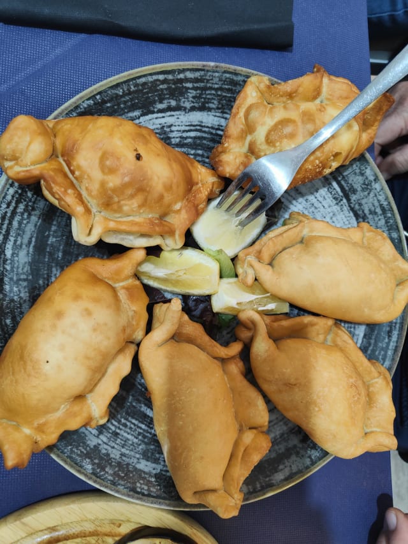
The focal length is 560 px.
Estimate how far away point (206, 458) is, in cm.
31.5
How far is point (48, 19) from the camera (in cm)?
36.0
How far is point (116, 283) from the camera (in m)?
0.329
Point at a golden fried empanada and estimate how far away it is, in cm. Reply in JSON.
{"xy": [201, 409], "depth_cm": 31.5}
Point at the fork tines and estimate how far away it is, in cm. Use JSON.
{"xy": [241, 198], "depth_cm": 33.8}
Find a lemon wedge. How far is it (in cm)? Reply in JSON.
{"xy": [181, 272], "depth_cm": 34.7}
